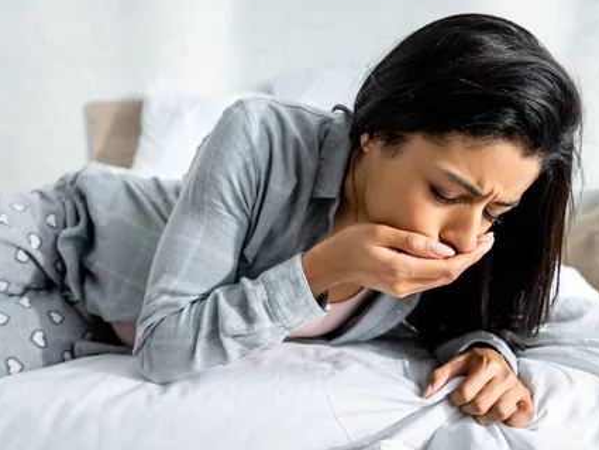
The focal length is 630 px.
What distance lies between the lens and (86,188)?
100 centimetres

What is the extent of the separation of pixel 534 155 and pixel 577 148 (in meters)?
0.22

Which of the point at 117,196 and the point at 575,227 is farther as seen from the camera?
the point at 575,227

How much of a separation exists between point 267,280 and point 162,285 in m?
0.13

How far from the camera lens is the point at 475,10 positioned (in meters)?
1.84

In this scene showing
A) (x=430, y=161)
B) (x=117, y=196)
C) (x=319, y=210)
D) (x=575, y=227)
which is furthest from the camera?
(x=575, y=227)

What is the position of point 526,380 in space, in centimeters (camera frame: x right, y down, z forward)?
(30, 20, 83)

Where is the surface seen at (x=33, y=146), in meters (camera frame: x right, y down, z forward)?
(-0.90, -0.27, 2.12)

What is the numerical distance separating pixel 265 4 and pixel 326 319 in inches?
49.2

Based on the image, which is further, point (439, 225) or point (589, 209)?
point (589, 209)

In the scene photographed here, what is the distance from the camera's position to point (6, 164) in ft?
7.03

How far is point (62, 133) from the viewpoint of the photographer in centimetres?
209

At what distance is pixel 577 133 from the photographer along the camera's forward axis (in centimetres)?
76

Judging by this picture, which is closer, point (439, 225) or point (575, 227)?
point (439, 225)

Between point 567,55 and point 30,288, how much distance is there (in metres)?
1.56

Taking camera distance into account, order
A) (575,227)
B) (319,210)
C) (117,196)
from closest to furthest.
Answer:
(319,210) → (117,196) → (575,227)

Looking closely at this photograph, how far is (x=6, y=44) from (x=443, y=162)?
1.82 m

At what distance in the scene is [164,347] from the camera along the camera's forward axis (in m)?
0.76

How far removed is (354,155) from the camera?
2.66 feet

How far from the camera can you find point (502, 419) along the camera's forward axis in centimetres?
76

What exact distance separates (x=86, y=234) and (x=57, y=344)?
6.9 inches

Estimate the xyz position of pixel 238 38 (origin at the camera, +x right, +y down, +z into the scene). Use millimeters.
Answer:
(-184, -562, 1924)

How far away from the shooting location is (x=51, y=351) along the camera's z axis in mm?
901
